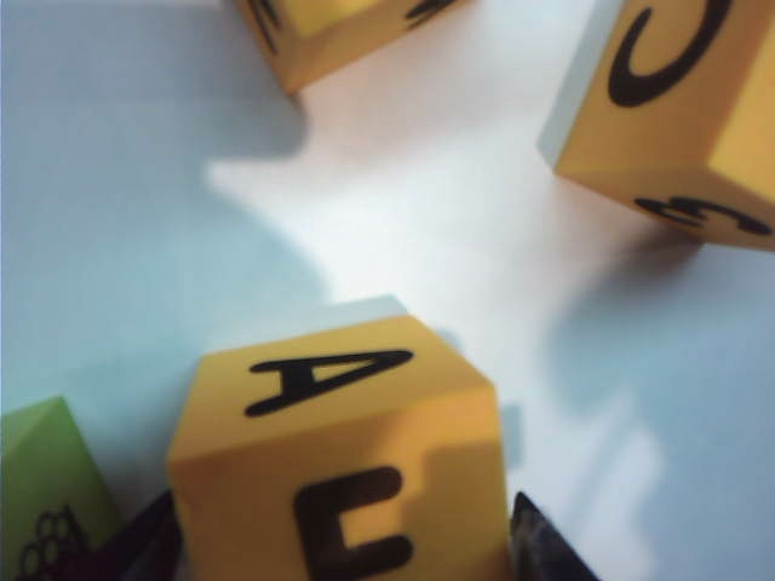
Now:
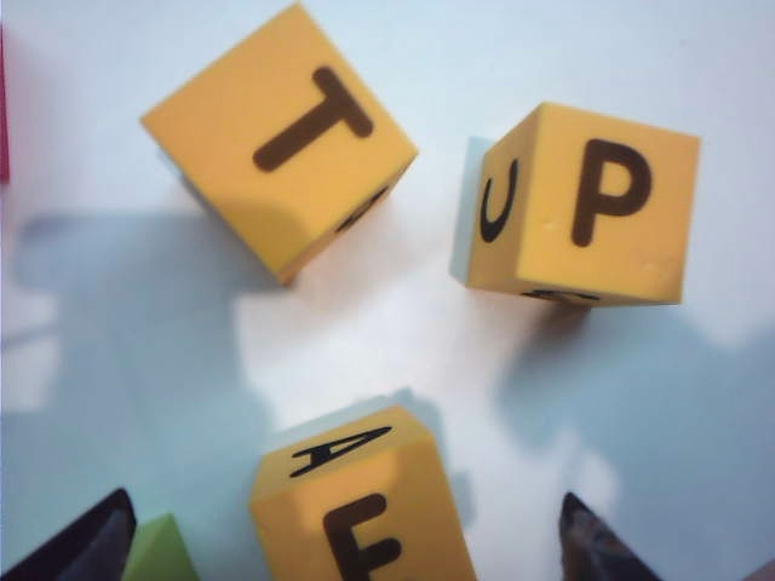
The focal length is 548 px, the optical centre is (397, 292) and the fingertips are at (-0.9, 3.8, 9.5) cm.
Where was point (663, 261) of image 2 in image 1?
out of view
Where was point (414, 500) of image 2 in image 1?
[449, 485]
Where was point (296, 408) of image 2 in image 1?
[272, 291]
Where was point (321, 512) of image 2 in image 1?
[293, 486]
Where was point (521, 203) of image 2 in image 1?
[738, 53]
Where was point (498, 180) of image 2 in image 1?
[671, 14]
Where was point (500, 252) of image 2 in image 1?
[656, 125]
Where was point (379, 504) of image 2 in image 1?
[391, 483]
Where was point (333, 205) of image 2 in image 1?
out of view
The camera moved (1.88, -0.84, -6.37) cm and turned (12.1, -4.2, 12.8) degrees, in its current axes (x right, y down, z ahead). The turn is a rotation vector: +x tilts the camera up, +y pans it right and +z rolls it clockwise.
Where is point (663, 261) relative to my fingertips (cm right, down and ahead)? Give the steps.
Same point in image 1: out of view, so can't triangulate
Depth by eye ≈ 15.7 cm
Right of the camera = (x - centre x) * depth / focal length = (663 - 397) * 15.7 / 548 = 7.6 cm
Down from the camera = (y - centre y) * depth / focal length = (261 - 292) * 15.7 / 548 = -0.9 cm
From the fingertips = (right, down, depth) - fingertips = (7.6, -0.9, 15.7) - (-0.9, 3.8, 9.5) = (8.5, -4.7, 6.2) cm
Is that point where the fingertips would close? no
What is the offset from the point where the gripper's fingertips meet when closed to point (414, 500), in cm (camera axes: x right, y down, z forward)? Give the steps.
Same point in image 1: (449, 485)
Lens distortion: small
Without the rotation = (449, 485) rotated by (-12.1, 4.2, -12.8) degrees = (558, 607)
Parallax in x = 558 - 414 = 144 px
Pixels from centre = 558 - 397 = 161 px
Depth = (focal length * move right - pixels from centre * move ahead) / parallax = (548 * 1.88 - 161 * (-6.37)) / 144 = (1030.24 - (-1025.57)) / 144 = 2055.81 / 144 = 14.3 cm
Right of the camera = (x - centre x) * depth / focal length = (414 - 397) * 14.3 / 548 = 0.4 cm
Down from the camera = (y - centre y) * depth / focal length = (500 - 292) * 14.3 / 548 = 5.4 cm
From the fingertips = (right, down, depth) - fingertips = (0.4, 5.4, 14.3) - (-0.9, 3.8, 9.5) = (1.3, 1.6, 4.8) cm
Is that point where the fingertips would close? no
